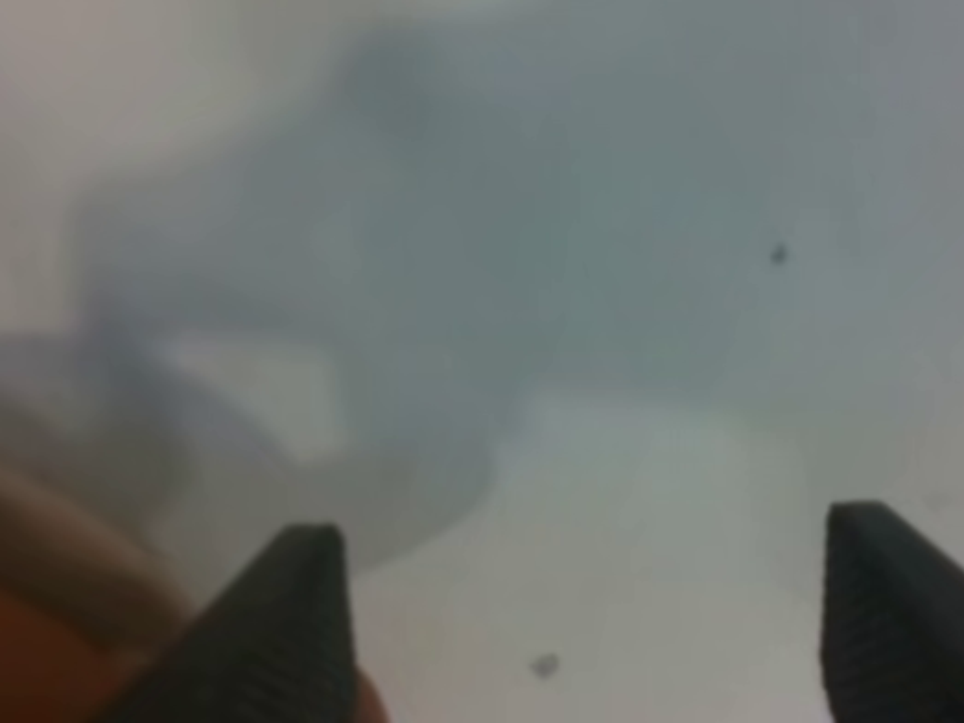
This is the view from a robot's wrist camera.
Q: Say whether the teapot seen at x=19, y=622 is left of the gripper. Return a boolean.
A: true
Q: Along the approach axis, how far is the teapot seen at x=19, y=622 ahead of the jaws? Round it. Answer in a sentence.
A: The gripper's remaining advance to be level with the teapot seen at x=19, y=622 is 3 cm.
